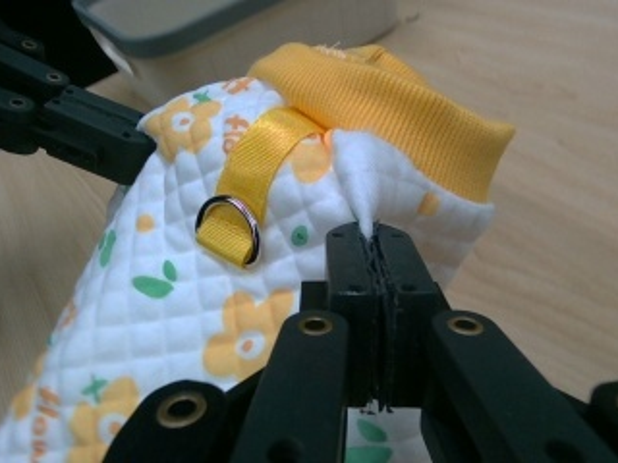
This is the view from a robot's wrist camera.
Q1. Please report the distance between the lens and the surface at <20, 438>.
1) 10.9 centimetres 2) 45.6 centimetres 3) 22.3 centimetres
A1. 1

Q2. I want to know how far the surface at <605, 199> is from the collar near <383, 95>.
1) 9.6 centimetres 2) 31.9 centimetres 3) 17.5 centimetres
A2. 3

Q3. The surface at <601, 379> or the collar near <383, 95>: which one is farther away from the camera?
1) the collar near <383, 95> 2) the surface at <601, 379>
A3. 2

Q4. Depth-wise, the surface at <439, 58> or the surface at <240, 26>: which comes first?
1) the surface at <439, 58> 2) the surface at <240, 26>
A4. 2

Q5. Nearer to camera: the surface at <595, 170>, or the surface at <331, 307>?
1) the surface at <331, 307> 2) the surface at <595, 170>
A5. 1

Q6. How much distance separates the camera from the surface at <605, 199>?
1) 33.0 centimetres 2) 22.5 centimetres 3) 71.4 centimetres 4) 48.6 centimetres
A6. 2

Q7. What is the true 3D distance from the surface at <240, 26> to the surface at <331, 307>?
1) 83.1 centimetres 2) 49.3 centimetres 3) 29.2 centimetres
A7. 3

